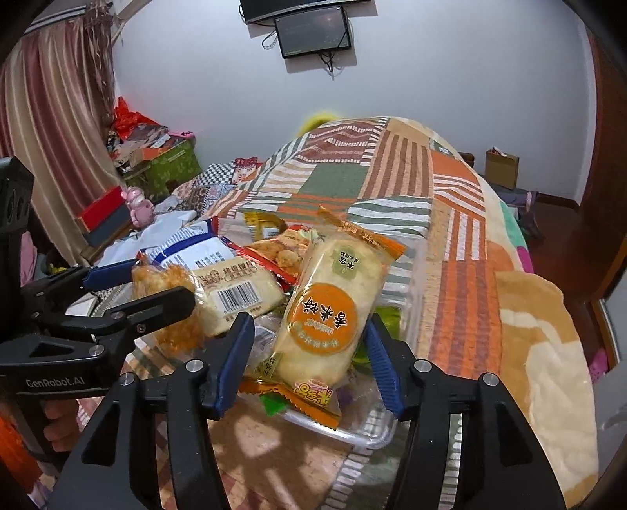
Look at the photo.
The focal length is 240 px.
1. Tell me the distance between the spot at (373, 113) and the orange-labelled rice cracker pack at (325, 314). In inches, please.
Roughly 58.4 inches.
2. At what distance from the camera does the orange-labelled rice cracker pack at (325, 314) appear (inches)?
Roughly 4.1 inches.
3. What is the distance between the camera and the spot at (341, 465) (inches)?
Roughly 4.7 inches.
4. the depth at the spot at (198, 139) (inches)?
Roughly 61.4 inches.
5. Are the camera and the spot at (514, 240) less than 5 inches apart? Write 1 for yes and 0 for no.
0
